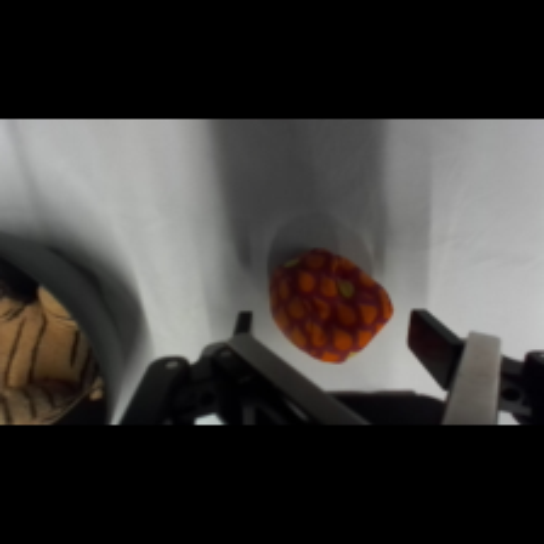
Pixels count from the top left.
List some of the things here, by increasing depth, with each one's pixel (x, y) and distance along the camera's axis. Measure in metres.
gray round bin: [64, 280], 0.155 m
orange patterned beanbag: [329, 307], 0.162 m
tiger plush toy: [49, 365], 0.171 m

